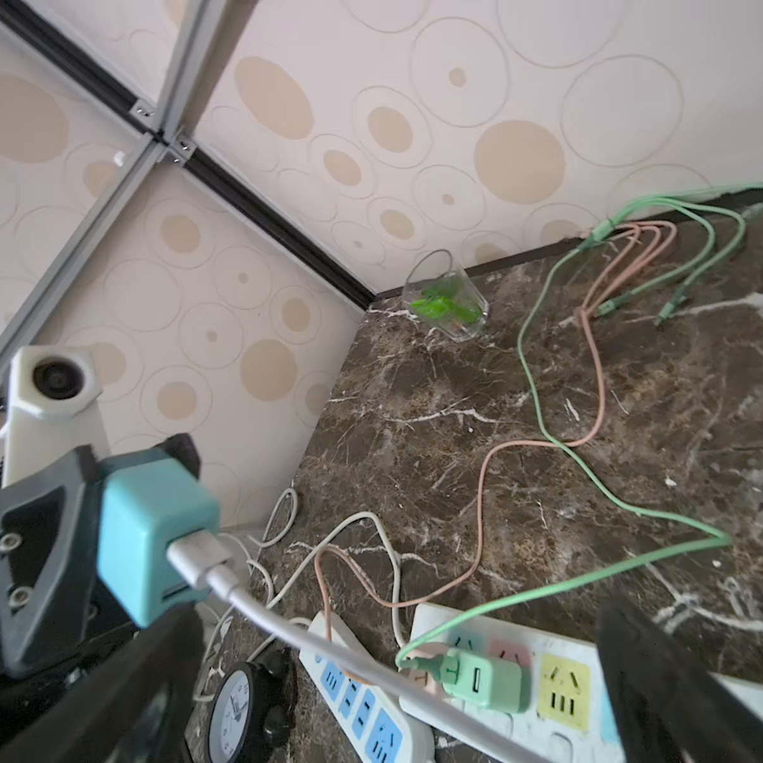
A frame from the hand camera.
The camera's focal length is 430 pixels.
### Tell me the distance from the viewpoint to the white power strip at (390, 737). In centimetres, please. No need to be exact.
35 centimetres

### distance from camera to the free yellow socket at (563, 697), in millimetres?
277 millimetres

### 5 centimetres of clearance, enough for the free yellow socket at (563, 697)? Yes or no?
Yes

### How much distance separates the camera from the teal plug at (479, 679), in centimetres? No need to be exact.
27 centimetres

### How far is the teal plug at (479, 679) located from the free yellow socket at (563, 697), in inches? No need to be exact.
2 inches

